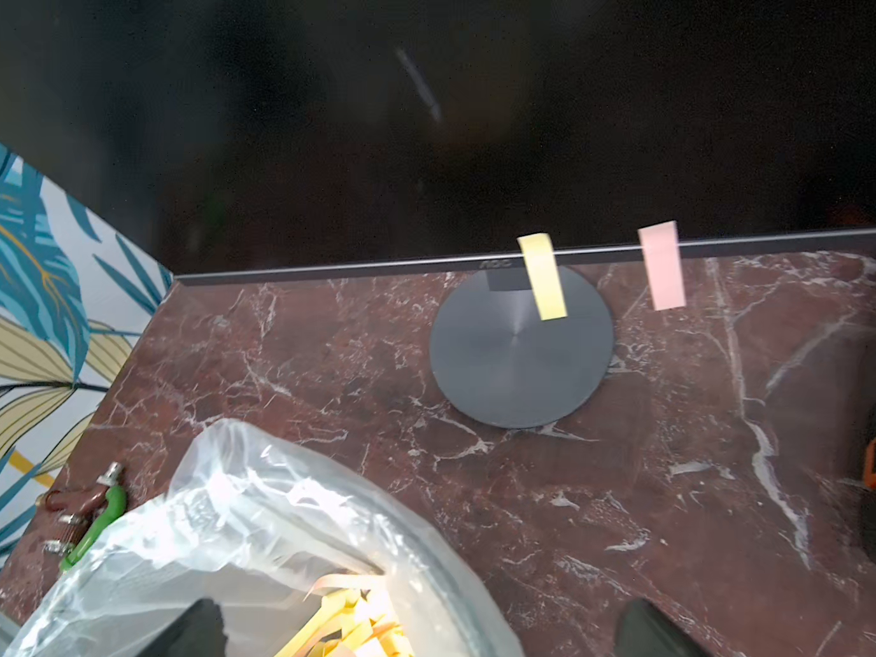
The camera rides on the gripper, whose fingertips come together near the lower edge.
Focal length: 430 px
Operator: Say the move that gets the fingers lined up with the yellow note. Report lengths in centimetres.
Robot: right 8.9 centimeters; up 0.6 centimeters
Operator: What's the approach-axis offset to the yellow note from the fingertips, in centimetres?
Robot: about 25.2 centimeters
